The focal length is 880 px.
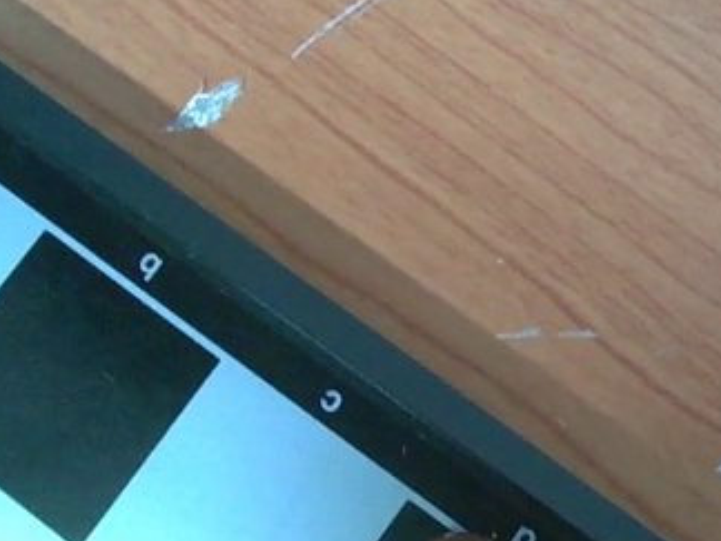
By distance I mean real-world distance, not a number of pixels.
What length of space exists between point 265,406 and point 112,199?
3.7 cm

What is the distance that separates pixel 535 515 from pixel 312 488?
0.030 meters

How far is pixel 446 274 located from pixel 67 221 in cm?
5.5

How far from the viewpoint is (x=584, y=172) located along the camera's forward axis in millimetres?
137

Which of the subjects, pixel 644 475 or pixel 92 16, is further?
pixel 92 16

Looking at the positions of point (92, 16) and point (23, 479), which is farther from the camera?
point (92, 16)

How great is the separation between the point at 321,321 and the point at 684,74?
72mm

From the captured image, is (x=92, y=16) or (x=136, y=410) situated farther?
(x=92, y=16)

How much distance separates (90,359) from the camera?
123mm

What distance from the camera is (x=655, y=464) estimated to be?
12.7cm

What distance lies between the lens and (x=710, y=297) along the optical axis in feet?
0.430

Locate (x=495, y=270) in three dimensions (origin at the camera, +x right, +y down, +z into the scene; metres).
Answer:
(0.021, 0.000, 0.136)

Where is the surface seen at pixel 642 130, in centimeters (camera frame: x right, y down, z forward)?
(4.5, -2.2, 13.8)

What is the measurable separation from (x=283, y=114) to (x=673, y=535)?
0.295 ft

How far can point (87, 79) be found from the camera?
15.0 cm

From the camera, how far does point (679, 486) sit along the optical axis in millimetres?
126

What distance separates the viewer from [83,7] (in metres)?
0.152

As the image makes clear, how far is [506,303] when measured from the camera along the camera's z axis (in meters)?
0.134

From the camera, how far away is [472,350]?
0.438ft

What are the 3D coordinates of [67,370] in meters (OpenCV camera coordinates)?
(-0.040, 0.014, 0.123)

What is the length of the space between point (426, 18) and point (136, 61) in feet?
0.157
